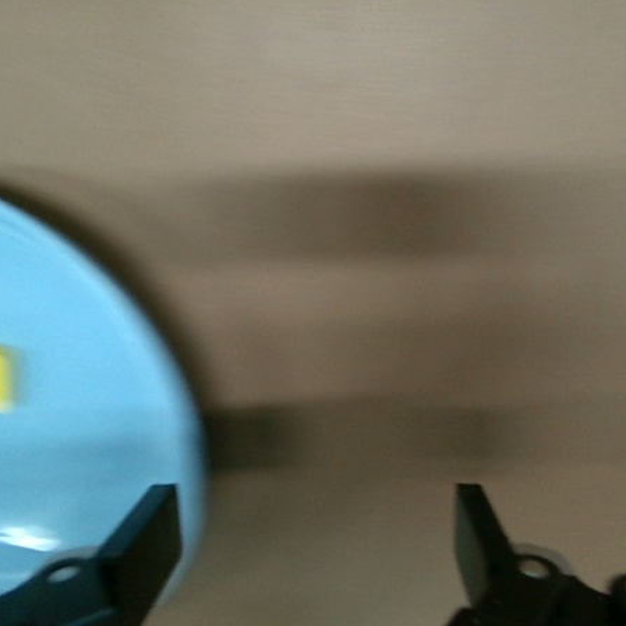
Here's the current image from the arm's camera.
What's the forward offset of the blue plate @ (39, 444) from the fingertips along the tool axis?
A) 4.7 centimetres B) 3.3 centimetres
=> A
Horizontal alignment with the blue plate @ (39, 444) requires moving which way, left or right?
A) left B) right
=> A
